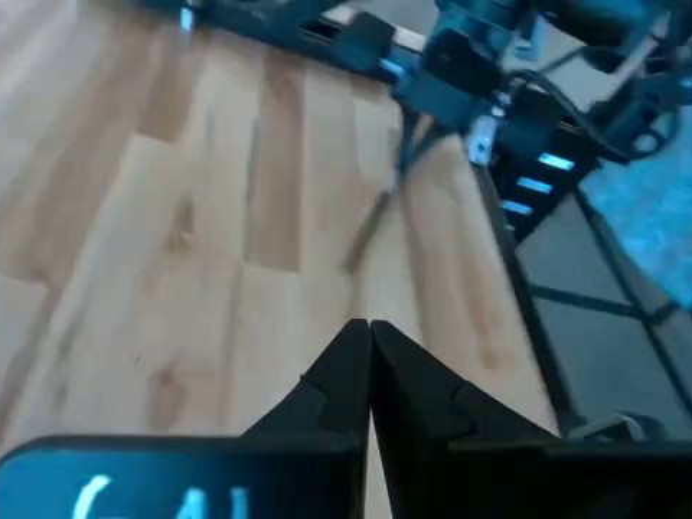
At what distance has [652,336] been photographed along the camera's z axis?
1990 mm

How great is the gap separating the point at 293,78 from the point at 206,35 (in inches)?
3.83

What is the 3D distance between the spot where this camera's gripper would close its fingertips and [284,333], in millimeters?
184

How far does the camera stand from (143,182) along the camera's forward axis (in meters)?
0.320

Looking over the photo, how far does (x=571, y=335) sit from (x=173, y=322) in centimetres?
183.2

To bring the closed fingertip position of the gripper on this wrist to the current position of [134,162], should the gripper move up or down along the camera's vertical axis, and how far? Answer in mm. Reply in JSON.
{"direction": "up", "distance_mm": 90}

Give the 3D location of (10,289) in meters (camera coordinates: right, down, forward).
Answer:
(-0.178, 0.016, 0.241)

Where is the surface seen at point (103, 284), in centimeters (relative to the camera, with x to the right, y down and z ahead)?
(-13.9, 1.4, 26.2)

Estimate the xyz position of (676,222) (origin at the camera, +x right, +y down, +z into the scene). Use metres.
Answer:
(1.516, -0.168, 2.165)

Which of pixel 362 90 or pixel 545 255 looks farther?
pixel 545 255

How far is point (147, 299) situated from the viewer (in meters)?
0.266

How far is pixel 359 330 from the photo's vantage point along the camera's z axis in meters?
0.098

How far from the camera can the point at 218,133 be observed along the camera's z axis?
15.05 inches

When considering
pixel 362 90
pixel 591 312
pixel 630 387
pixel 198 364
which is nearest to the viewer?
pixel 198 364

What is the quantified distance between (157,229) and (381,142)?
0.248 meters

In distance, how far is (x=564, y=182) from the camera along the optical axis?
670 millimetres

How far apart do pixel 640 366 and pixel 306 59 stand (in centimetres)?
189.4

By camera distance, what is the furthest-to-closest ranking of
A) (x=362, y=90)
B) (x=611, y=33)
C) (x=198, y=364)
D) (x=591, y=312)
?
1. (x=591, y=312)
2. (x=362, y=90)
3. (x=611, y=33)
4. (x=198, y=364)

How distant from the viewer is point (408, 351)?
0.087 m

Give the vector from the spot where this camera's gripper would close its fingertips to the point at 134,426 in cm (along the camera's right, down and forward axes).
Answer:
(-11.0, 6.1, 11.3)

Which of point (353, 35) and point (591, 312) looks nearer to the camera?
point (353, 35)

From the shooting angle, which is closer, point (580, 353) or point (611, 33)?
point (611, 33)

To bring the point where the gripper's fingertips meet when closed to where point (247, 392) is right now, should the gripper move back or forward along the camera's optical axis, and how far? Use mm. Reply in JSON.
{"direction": "forward", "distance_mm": 144}

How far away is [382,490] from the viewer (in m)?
0.248

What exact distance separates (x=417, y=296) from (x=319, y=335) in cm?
9.0

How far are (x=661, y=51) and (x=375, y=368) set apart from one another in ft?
2.096

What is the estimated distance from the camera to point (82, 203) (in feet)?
0.954
